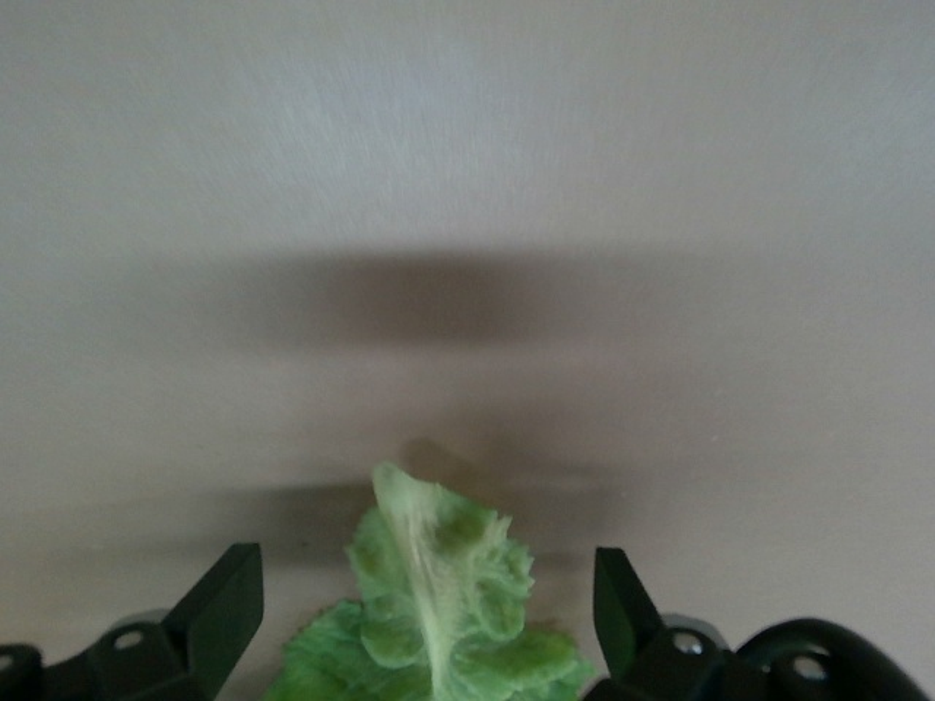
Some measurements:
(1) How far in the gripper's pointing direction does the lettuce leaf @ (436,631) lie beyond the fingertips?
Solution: About 0.013 meters, forward only.
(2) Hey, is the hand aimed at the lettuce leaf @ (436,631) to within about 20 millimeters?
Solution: No
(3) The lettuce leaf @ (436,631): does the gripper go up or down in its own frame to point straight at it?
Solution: Go down.
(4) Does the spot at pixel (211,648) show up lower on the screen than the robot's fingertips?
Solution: Yes.
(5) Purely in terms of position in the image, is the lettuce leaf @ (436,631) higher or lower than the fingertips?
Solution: In the image, the lettuce leaf @ (436,631) appears lower than the fingertips.
